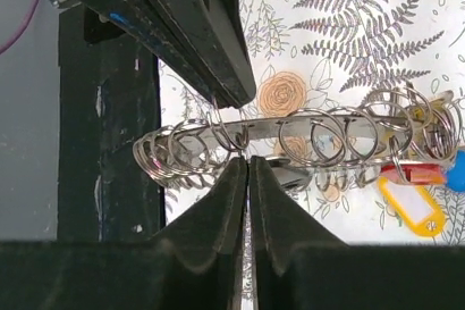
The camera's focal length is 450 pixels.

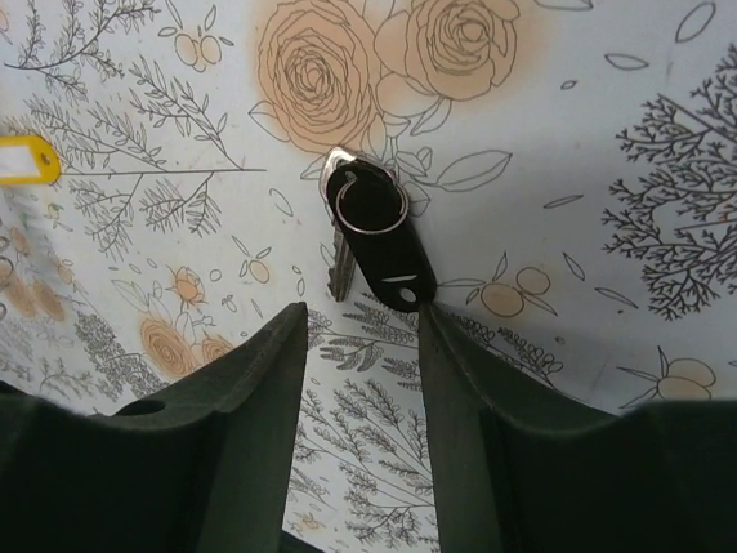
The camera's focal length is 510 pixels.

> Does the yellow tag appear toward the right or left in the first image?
right
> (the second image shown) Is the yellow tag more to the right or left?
left
